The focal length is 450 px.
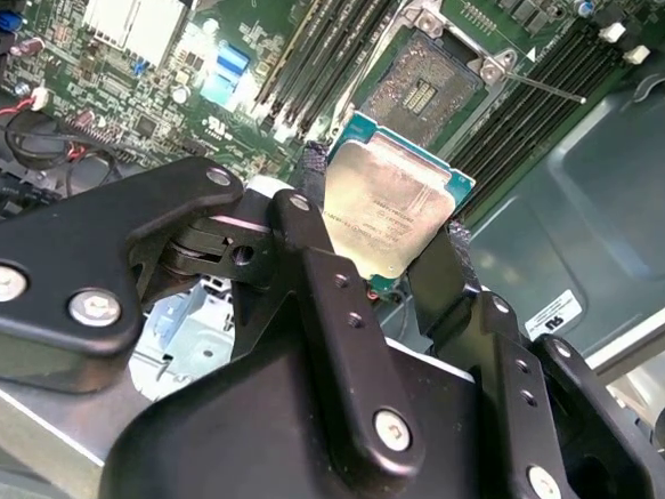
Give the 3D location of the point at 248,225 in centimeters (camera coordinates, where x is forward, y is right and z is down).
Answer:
(10.3, -1.9, -0.5)

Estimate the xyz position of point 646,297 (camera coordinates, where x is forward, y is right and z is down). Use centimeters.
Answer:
(18.0, 12.7, 1.9)

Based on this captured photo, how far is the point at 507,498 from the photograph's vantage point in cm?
6.4

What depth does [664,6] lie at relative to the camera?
9.24 inches

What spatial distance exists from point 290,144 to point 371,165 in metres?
0.166

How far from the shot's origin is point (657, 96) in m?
0.234

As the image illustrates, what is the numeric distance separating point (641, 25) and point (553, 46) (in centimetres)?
4.6

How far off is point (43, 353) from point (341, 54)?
238 millimetres

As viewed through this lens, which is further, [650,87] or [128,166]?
[128,166]

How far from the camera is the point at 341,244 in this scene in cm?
15.2

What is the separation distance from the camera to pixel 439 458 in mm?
70

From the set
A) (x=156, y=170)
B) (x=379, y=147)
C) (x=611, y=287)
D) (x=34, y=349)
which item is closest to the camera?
(x=34, y=349)

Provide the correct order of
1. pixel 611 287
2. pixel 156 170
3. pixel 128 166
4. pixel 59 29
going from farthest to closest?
pixel 128 166, pixel 59 29, pixel 611 287, pixel 156 170

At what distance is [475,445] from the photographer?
0.252ft

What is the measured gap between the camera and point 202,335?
281 mm

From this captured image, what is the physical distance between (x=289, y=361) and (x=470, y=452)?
0.034 metres

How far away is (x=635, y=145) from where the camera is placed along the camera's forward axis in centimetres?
23.2

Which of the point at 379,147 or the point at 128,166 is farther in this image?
the point at 128,166

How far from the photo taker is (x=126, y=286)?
6.7 cm

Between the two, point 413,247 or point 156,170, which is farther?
point 413,247

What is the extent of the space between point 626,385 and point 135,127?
0.412 m

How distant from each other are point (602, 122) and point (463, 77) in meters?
0.088

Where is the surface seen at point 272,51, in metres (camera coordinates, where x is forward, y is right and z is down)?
(0.259, -0.035, -0.114)
